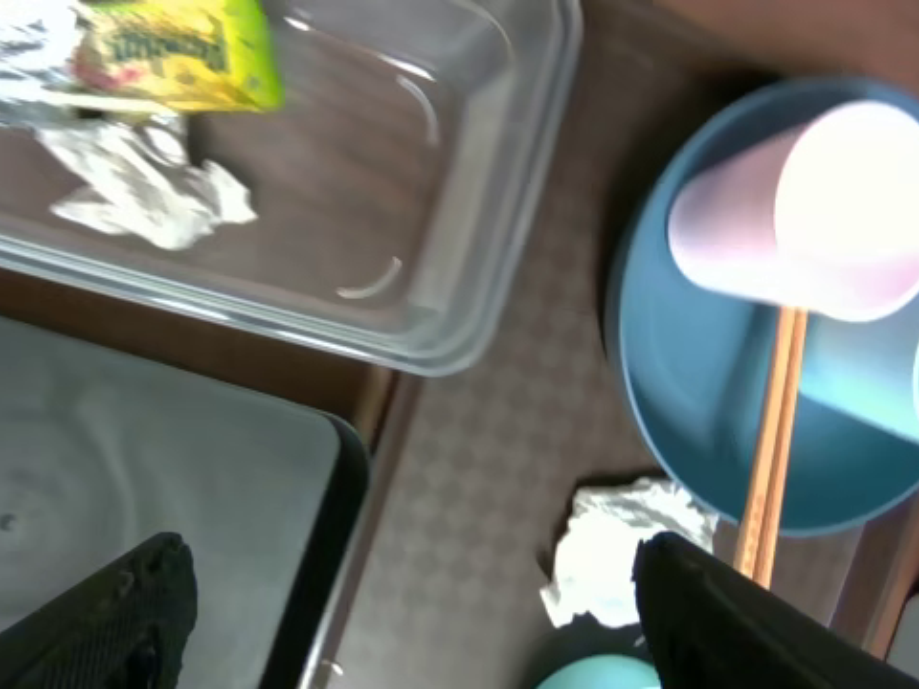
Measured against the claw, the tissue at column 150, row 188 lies left.
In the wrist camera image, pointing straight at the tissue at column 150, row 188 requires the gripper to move up.
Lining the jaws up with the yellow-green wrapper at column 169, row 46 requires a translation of 9 centimetres left and 7 centimetres up.
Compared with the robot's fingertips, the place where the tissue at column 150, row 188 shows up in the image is higher.
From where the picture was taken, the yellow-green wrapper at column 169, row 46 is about 22 centimetres away.
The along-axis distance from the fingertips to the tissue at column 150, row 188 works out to 16 centimetres.
